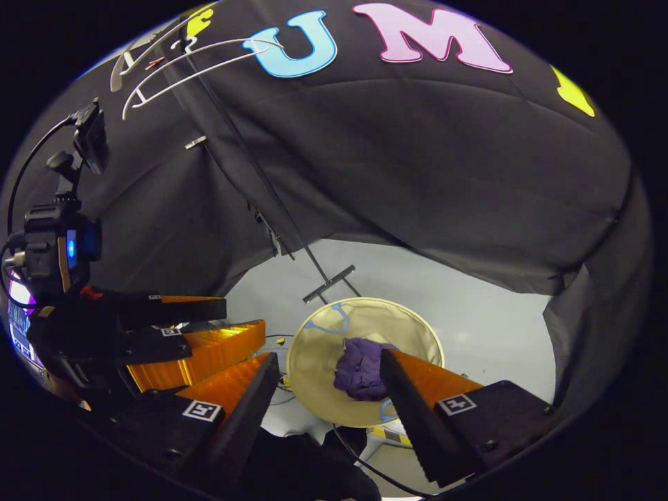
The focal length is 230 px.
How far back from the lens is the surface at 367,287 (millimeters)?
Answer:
937
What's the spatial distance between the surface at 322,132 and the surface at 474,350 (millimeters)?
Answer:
1030
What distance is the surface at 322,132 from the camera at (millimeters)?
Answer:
648
